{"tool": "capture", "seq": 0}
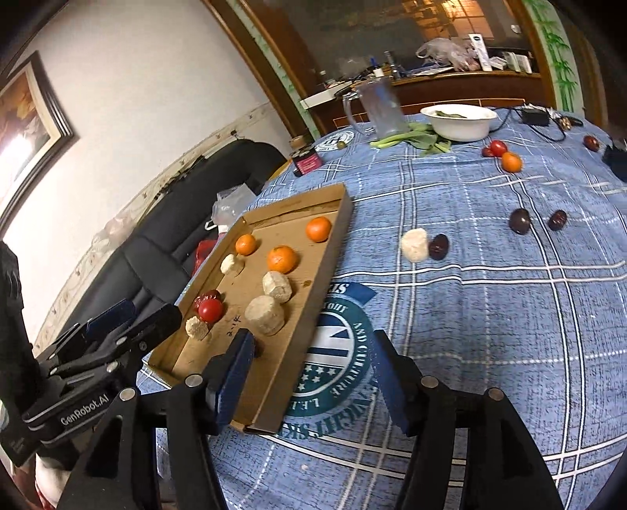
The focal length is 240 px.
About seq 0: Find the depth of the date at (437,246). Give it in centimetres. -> About 19.7 cm
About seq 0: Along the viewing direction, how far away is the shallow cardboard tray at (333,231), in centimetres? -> About 25.2 cm
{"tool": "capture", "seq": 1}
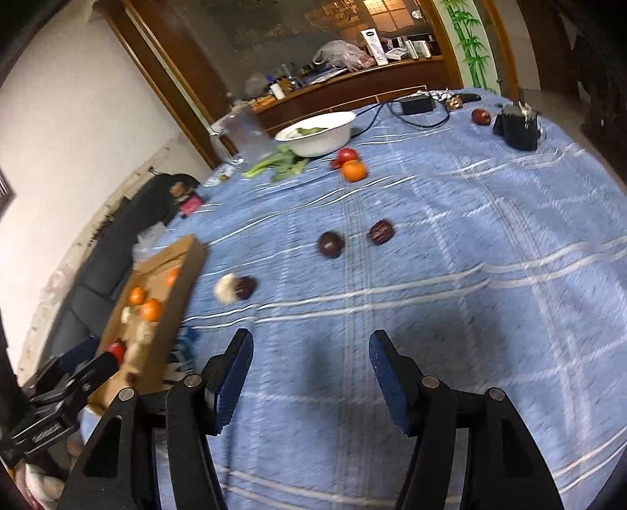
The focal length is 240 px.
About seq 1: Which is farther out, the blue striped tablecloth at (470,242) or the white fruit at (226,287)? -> The white fruit
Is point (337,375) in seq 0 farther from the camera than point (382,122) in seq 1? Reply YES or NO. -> NO
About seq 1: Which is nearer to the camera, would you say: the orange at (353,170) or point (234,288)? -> Point (234,288)
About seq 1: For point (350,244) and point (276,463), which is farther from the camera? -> Point (350,244)
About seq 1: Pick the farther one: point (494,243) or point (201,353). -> Point (201,353)
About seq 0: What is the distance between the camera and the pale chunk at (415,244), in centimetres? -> About 20.5 cm
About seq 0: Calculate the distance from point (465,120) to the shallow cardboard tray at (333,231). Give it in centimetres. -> About 30.5 cm
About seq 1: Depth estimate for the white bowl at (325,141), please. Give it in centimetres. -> About 36.3 cm
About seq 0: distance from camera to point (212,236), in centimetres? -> About 111.3 cm
